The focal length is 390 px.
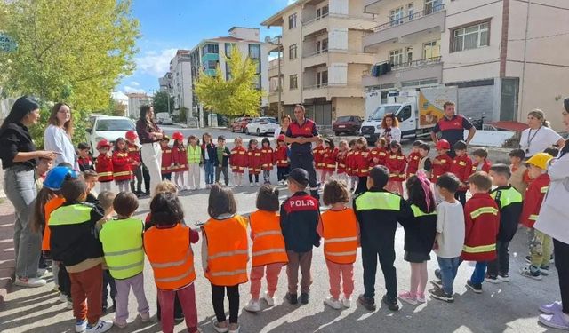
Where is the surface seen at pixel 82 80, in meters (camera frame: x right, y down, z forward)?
(-6.52, -2.78, 12.48)

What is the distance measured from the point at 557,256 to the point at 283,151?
7255mm

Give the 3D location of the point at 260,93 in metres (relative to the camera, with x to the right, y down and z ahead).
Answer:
(-2.72, -8.11, 43.06)

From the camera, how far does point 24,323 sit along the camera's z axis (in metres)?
3.50

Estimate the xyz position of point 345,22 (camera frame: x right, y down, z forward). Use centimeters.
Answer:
(545, -1288, 3462)

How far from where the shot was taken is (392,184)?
8383mm

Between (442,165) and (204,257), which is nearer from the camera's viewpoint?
(204,257)

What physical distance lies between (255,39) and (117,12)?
199 ft

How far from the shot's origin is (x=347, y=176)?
387 inches

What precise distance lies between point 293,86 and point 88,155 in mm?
34756

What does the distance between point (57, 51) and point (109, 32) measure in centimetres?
608

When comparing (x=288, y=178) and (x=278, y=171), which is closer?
(x=288, y=178)

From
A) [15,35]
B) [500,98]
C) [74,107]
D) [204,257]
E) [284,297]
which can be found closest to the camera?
[204,257]

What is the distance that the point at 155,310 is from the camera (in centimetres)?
374

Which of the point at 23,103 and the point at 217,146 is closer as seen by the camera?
the point at 23,103

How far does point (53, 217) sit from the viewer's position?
320 centimetres

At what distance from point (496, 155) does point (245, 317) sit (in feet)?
47.9

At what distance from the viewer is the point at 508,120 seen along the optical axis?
21.4 metres

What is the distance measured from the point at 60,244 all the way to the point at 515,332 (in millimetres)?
3890

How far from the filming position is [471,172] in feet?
21.0

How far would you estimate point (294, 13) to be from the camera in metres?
40.0

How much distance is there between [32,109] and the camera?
13.6 ft

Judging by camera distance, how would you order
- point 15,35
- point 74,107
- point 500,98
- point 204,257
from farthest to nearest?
point 500,98 → point 74,107 → point 15,35 → point 204,257
